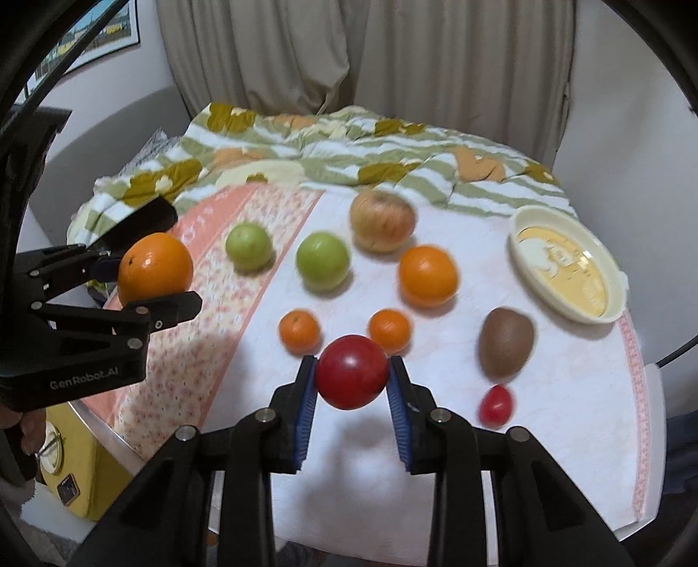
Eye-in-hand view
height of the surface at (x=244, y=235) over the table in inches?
Its height is 1.7 in.
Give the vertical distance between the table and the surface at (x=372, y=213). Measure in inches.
Its height is 2.1 in.
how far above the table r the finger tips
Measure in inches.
The tips are 3.3 in up.
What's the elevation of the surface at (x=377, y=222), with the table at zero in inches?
It's 1.9 in up.
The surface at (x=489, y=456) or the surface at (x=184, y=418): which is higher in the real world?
The surface at (x=489, y=456) is higher.
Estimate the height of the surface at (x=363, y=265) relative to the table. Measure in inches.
Its height is 0.0 in.
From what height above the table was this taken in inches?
It's 8.2 in up.
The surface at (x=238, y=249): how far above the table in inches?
It's 1.4 in up.
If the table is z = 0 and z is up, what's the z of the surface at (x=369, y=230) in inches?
It's 1.6 in up.
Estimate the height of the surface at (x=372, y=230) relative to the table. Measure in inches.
It's 1.6 in up.
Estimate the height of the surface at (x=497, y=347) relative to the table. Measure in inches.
It's 1.2 in up.
